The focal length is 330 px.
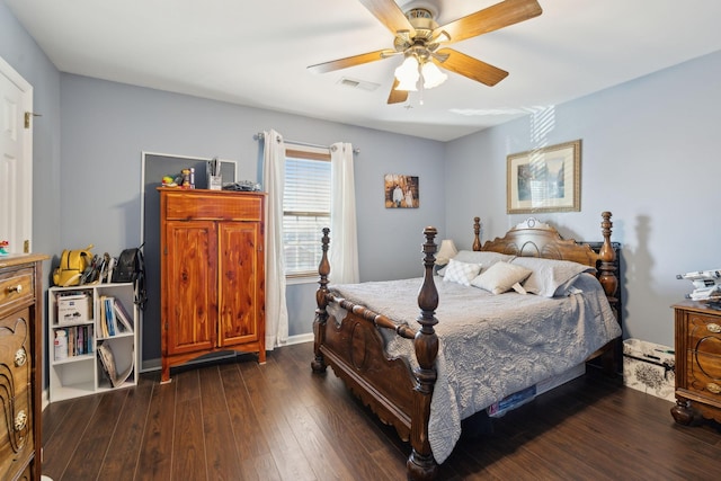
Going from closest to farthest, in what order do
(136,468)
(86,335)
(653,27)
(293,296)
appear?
(136,468), (653,27), (86,335), (293,296)

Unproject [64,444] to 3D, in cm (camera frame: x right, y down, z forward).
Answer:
(-178, 123, 198)

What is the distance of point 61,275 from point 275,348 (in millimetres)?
1962

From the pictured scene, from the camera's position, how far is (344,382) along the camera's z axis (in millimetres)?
2689

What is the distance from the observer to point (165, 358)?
279 cm

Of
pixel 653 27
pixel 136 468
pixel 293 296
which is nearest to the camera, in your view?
pixel 136 468

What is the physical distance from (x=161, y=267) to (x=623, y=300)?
4.08 meters

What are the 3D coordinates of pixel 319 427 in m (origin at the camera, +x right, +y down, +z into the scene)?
(-0.27, 1.23, 2.17)

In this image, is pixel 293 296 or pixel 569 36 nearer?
pixel 569 36

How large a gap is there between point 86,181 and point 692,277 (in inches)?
190

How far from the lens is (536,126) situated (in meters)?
3.64

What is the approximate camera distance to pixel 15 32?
6.76ft

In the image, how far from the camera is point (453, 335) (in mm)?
1819

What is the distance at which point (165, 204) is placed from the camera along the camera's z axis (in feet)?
9.10

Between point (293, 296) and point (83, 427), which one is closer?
point (83, 427)

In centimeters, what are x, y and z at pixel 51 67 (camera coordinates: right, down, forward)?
(-244, -137, 260)

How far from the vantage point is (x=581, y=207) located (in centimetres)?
328

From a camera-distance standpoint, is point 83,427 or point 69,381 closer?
point 83,427

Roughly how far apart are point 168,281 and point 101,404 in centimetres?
99

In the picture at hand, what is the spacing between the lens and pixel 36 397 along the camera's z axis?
1.27 metres

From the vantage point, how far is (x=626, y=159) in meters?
2.95

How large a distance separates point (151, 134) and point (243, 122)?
868 mm

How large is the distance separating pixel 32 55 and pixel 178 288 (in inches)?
75.5
